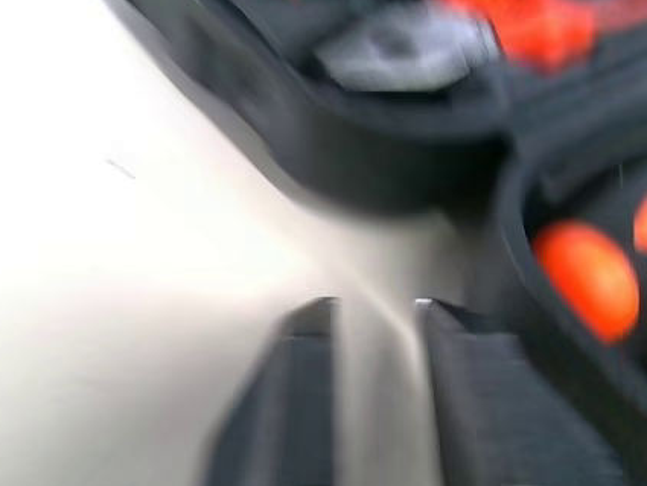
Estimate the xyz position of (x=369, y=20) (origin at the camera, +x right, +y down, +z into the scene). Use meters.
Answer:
(0.010, -0.049, 0.137)

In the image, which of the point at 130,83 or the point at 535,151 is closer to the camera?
the point at 535,151

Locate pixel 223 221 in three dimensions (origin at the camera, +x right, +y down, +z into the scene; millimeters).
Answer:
(-22, -5, 133)

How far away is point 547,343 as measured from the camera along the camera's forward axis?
8.1 centimetres

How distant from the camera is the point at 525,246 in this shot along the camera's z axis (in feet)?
0.299

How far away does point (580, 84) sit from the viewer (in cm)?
12.9

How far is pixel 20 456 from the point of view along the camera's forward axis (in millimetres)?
91

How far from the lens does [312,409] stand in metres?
0.067

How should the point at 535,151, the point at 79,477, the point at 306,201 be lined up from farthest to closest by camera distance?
1. the point at 306,201
2. the point at 535,151
3. the point at 79,477

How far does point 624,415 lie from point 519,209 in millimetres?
43

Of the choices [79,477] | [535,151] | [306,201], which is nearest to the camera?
[79,477]

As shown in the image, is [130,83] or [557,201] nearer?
[557,201]

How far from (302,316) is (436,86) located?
63mm

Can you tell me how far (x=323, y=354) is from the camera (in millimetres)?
75

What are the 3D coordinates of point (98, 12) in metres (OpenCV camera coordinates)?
(-0.062, -0.063, 0.169)

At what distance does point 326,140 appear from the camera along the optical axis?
0.123 m

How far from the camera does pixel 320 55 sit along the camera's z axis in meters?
0.127

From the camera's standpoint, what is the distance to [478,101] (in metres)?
0.124

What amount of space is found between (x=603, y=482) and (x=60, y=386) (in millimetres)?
84

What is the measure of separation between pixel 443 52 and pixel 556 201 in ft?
0.131

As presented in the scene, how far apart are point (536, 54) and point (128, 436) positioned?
11.4 centimetres

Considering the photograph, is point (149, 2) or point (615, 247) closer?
point (615, 247)

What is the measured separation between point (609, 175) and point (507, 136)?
2.5 centimetres
